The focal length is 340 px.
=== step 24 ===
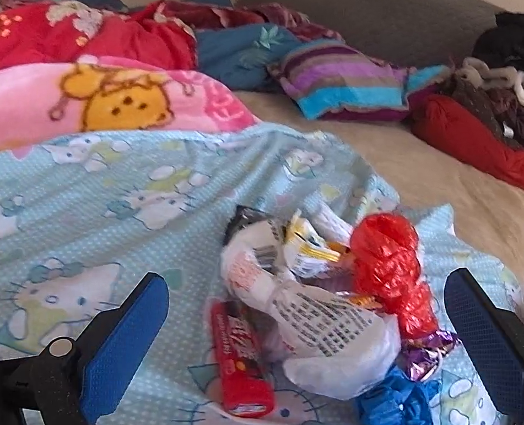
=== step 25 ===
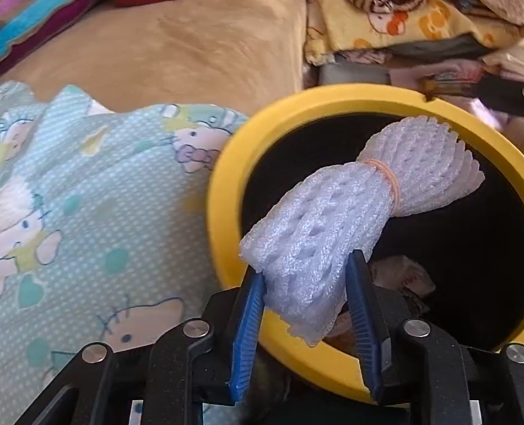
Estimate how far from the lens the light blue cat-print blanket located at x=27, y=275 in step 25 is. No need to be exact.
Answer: 219 mm.
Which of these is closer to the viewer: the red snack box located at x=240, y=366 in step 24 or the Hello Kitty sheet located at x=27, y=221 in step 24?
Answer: The red snack box.
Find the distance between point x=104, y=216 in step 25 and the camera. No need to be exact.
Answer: 248 mm.
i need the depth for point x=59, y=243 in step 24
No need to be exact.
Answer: 285 mm.
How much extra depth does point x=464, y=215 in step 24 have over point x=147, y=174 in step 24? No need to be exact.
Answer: 117 mm.
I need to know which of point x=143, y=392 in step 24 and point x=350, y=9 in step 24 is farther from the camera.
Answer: Point x=350, y=9 in step 24.
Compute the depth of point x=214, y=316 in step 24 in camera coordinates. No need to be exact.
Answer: 258 mm.
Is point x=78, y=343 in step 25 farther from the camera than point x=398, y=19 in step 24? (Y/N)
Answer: N.
